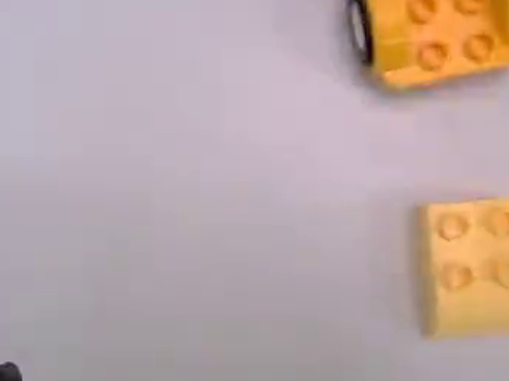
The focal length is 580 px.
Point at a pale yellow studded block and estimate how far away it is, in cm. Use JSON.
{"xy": [478, 280], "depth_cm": 19.3}
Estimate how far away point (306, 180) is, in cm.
21.2
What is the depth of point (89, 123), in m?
0.210
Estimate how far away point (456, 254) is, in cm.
19.3
